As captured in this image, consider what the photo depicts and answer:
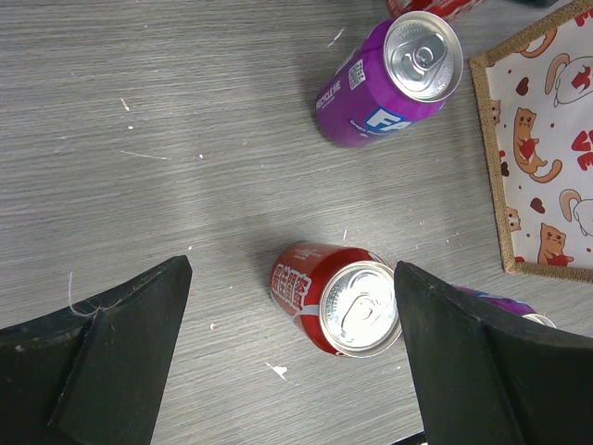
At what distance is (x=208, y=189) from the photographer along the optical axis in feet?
0.949

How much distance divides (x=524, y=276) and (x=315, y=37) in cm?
31.7

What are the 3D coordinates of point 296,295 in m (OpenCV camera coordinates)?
(0.001, 0.041, 0.214)

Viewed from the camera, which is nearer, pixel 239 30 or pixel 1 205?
pixel 1 205

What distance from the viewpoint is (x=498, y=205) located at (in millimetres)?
361

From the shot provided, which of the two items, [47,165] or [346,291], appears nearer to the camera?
[346,291]

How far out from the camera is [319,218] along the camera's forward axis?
31.4cm

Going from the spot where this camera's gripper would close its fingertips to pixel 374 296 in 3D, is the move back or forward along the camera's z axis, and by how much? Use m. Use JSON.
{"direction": "forward", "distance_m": 0.047}

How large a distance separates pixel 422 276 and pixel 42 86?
28.9cm

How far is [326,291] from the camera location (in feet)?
0.631

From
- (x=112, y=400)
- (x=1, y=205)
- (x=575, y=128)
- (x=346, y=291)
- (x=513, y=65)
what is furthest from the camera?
(x=513, y=65)

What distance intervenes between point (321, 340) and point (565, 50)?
0.937ft

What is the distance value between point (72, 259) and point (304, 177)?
190 millimetres

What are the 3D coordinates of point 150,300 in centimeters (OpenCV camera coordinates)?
(-4.4, 2.3, 10.9)

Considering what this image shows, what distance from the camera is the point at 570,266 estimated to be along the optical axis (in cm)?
30.9

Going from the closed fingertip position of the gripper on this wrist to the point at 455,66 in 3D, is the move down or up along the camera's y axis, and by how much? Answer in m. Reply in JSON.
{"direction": "up", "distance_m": 0.114}

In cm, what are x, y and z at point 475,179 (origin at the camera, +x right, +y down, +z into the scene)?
(18.0, -4.6, 35.8)

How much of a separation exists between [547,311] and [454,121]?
0.227 m

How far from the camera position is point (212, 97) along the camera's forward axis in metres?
0.290

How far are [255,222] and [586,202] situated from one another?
0.869 feet

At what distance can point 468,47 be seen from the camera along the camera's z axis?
0.355 metres

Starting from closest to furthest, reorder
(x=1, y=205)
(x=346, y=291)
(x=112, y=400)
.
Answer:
(x=112, y=400) → (x=346, y=291) → (x=1, y=205)

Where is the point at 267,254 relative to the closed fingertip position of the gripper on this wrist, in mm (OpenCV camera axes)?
(-21, 7, 153)

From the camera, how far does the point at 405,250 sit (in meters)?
0.337

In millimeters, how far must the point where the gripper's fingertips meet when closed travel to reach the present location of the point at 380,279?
70

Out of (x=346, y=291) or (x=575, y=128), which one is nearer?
(x=346, y=291)

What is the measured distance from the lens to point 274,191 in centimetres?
30.4
